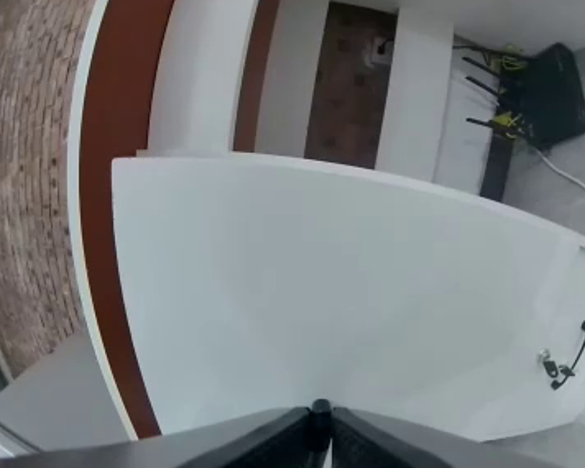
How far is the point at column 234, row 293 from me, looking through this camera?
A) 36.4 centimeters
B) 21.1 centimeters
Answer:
B
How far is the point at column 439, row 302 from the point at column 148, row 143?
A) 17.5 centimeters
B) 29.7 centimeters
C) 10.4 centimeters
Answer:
B
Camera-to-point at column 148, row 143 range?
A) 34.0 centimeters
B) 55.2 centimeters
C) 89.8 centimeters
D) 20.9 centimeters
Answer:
D
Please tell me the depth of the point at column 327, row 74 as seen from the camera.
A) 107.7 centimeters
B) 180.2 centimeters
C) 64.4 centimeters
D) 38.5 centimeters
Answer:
C
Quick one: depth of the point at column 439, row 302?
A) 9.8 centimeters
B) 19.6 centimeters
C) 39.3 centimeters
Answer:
B
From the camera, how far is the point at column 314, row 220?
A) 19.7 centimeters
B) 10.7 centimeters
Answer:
A
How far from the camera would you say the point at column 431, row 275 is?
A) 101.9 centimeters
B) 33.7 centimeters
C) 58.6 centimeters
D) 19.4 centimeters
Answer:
D
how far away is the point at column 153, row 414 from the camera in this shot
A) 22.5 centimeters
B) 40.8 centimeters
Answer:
A
